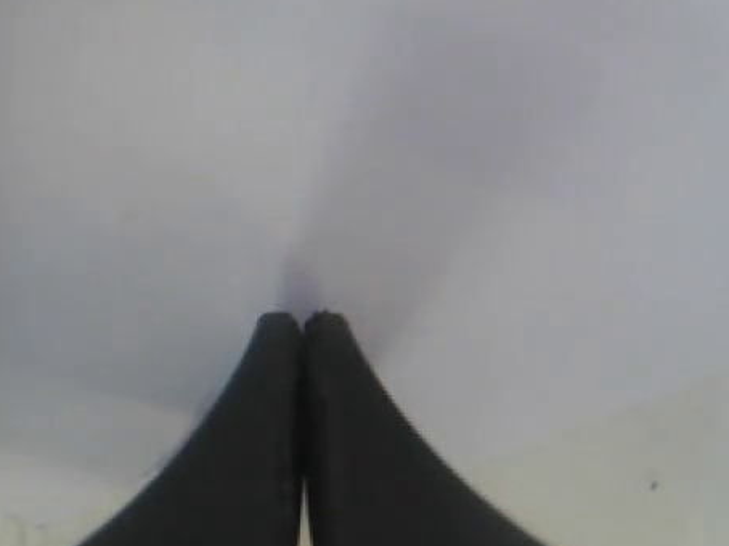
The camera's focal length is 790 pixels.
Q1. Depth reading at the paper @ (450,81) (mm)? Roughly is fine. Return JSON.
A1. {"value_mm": 126}

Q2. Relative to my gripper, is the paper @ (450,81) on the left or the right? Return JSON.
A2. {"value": "right"}

